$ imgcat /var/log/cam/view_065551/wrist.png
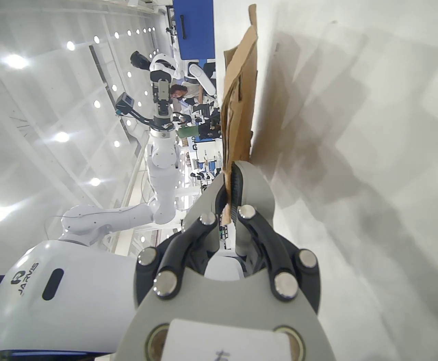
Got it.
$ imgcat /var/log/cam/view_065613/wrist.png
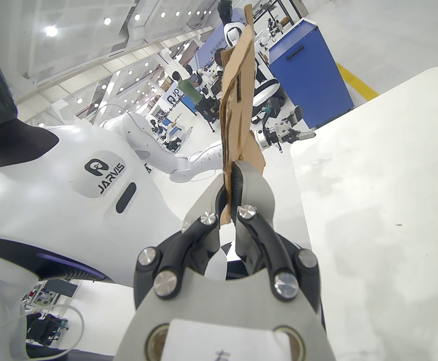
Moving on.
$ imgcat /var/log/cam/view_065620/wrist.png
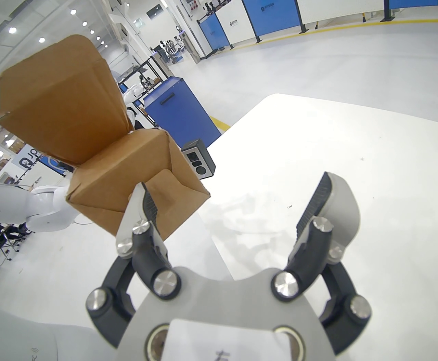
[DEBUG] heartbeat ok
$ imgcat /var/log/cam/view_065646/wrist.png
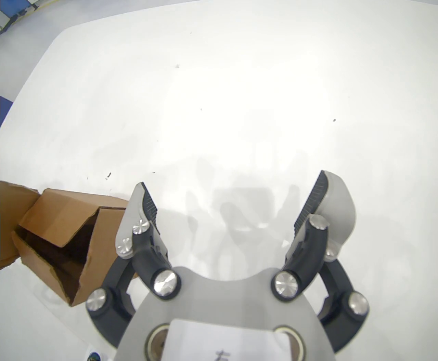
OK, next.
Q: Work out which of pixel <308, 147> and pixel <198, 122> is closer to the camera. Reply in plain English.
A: That's pixel <308, 147>.
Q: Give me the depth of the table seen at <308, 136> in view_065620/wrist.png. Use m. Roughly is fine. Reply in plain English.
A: It's 0.5m away.
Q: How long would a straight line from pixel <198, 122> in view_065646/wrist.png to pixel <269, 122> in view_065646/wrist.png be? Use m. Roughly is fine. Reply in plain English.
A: Close to 0.1m.
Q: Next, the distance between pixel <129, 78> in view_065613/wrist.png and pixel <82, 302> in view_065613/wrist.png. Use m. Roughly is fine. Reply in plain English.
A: Roughly 6.3m.
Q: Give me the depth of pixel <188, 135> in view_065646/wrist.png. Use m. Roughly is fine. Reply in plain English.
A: Roughly 0.2m.
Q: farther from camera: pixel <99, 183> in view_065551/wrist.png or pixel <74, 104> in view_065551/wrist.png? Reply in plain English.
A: Pixel <99, 183> in view_065551/wrist.png is more distant.
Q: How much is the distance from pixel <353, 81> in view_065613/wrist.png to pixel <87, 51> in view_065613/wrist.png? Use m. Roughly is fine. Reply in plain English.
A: I get 6.1m.
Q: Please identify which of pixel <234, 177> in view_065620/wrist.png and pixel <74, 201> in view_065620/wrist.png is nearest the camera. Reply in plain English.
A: Pixel <74, 201> in view_065620/wrist.png is closer.
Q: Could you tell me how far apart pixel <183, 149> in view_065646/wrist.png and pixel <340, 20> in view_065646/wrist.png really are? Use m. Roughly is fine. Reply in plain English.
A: About 0.3m, straight-line.
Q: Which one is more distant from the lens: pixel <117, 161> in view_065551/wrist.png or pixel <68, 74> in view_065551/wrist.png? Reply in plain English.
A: Pixel <117, 161> in view_065551/wrist.png sits farther back.
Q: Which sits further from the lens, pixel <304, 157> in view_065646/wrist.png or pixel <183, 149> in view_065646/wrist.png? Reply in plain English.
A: Pixel <183, 149> in view_065646/wrist.png, by depth.
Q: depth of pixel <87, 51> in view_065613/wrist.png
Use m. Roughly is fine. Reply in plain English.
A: It's roughly 4.0m from the lens.
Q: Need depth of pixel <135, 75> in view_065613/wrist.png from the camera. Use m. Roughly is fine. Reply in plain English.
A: The camera is 5.4m from pixel <135, 75> in view_065613/wrist.png.
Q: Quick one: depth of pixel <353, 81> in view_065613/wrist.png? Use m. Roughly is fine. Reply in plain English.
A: About 1.8m from the camera.
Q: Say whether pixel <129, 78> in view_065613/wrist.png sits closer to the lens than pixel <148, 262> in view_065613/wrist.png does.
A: nope
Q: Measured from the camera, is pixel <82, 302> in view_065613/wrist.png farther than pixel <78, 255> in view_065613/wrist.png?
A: yep
